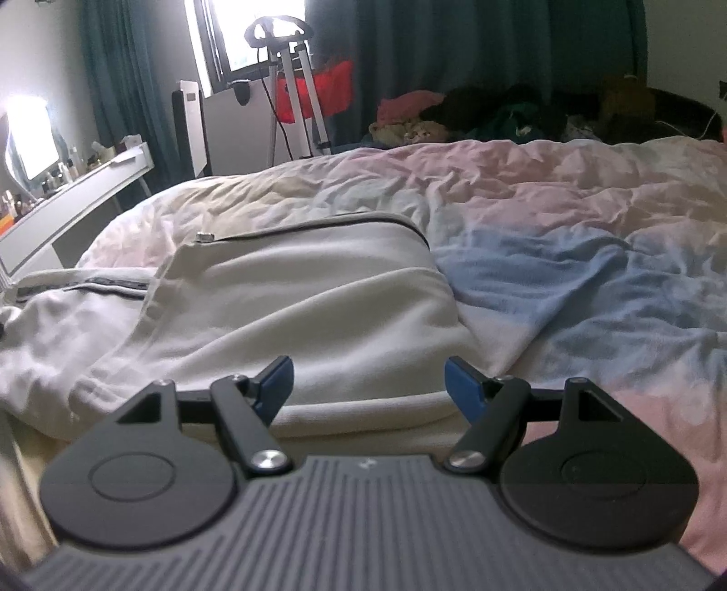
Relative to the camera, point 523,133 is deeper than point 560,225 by 0.638 metres.
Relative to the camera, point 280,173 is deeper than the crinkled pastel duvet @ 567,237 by 0.256 metres.
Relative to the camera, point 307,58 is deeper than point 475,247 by 0.645 metres.
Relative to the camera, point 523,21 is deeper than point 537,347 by 0.767 metres.
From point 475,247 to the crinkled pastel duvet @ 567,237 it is 0.108 metres.
